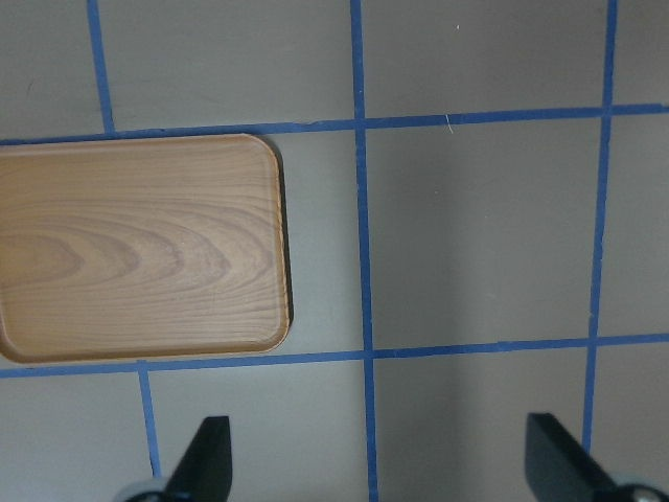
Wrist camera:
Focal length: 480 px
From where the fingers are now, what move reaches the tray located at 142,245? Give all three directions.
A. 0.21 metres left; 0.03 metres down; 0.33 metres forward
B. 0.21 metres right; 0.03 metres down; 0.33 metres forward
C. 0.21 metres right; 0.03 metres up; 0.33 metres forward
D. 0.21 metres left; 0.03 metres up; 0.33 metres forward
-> D. 0.21 metres left; 0.03 metres up; 0.33 metres forward
